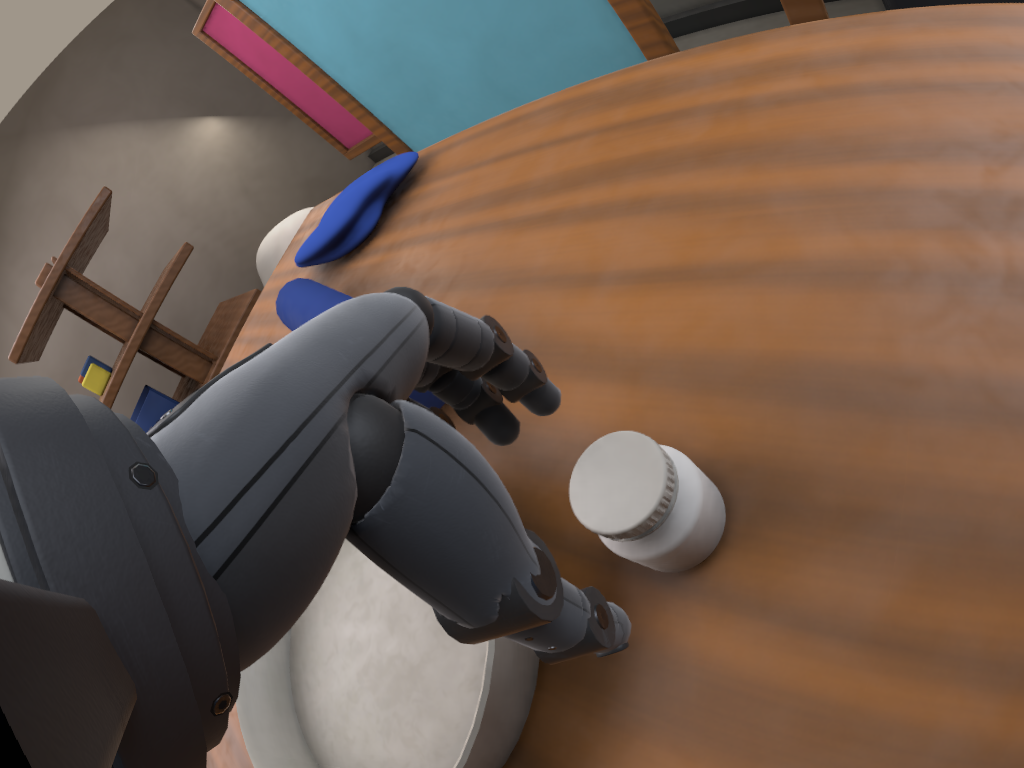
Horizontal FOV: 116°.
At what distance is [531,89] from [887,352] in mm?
1545

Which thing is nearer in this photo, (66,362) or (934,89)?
(934,89)

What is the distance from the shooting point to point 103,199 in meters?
1.423

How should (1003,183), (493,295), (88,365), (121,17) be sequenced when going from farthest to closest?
(121,17)
(88,365)
(493,295)
(1003,183)

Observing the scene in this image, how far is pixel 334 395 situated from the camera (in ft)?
0.266

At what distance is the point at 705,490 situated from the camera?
0.546 ft

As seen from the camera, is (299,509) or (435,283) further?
(435,283)

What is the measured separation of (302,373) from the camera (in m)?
0.080

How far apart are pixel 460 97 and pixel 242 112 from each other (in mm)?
2274

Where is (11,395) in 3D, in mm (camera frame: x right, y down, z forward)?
(-58, 1, 38)

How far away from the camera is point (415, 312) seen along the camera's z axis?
12.4 cm

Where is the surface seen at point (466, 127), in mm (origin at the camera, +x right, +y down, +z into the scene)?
(-165, -932, 1672)

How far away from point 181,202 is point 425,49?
7.210ft

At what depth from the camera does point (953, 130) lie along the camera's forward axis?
0.574 ft

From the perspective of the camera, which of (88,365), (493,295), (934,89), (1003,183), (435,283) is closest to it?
(1003,183)

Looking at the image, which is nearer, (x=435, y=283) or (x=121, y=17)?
(x=435, y=283)

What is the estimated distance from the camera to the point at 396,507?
8.3cm

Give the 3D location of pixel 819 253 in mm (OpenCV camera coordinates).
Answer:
(149, -63, 208)

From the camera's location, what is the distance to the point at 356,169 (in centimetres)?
350.0

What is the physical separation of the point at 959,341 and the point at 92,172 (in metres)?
3.591

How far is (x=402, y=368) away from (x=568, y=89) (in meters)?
0.457

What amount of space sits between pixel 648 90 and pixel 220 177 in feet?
10.949

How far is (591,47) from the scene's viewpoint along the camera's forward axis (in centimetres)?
118.4
